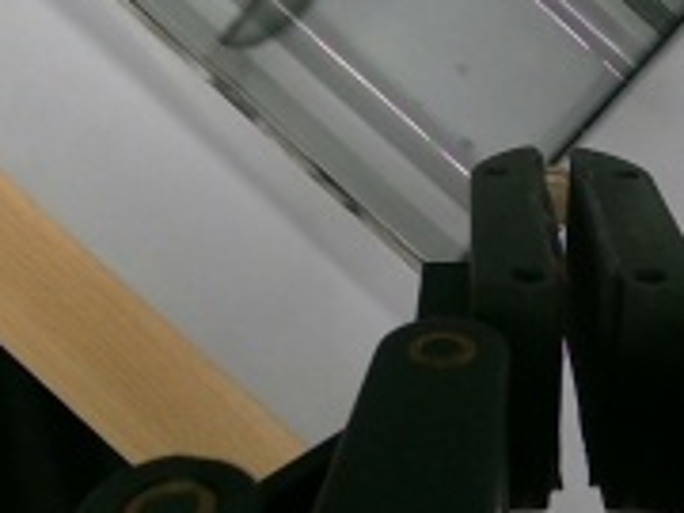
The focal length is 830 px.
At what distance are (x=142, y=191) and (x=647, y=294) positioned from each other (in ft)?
0.476

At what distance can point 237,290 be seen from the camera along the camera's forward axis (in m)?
0.195

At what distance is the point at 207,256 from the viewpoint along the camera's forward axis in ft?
0.640

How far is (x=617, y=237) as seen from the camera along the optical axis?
78mm

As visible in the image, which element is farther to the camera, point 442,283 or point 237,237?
point 237,237

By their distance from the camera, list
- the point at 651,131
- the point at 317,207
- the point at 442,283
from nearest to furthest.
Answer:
the point at 442,283, the point at 651,131, the point at 317,207

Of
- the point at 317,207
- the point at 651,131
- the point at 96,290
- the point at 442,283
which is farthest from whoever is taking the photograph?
the point at 96,290

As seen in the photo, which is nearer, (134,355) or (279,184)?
(279,184)

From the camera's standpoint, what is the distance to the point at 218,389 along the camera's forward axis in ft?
0.729

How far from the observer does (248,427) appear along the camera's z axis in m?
0.222

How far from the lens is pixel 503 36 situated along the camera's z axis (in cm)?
16.8

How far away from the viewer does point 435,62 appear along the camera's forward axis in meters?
0.172

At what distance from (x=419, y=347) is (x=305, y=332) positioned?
12.4 centimetres

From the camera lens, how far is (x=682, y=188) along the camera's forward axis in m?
0.166

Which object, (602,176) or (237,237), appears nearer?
(602,176)

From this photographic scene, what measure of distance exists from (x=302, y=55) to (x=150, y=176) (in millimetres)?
45

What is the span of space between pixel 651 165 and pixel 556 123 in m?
0.022

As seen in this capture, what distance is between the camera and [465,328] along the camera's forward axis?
0.071 meters

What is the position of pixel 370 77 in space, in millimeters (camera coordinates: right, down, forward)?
(7, -38, 177)

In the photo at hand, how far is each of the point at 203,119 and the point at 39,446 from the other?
0.442 ft

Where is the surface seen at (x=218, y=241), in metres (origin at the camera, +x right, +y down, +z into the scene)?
(-0.027, -0.004, 0.194)

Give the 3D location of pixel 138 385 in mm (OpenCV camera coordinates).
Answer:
(-51, 33, 228)
